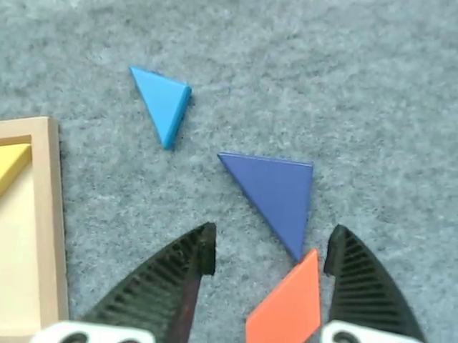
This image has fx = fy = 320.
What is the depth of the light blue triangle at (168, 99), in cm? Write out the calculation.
Actual size ≈ 2.4 cm
Edge pixels: (147, 109), (191, 90)
Size in pixels = √((191 − 147)² + (109 − 90)²) = 48 px
Depth = focal length × actual size / size in pixels = 320 × 2.4 / 48 = 16.0 cm
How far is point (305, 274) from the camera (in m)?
0.151
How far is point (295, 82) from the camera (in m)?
0.167
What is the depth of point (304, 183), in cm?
15.3
